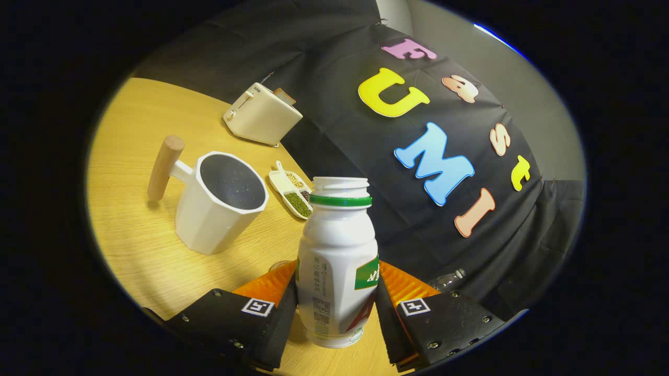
Which one is more in the foreground, pixel 269,81 or pixel 437,171? Format: JSON
=> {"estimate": "pixel 437,171"}
Can you tell how far pixel 416,284 is from the camera (centimeters)? Format: JSON
=> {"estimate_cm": 9.0}
Is pixel 329,236 more than 20 cm from where the picture was taken? Format: JSON
=> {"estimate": false}
Which has the larger distance to the camera, pixel 353,69 or pixel 229,280? Format: JSON
=> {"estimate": "pixel 353,69"}
depth from camera for pixel 467,259
Use centimeters. Format: JSON
=> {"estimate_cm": 59.7}
Tell me how far it is between pixel 353,69 and pixel 329,236. Use centimeters. Format: JSON
=> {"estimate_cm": 89.0}
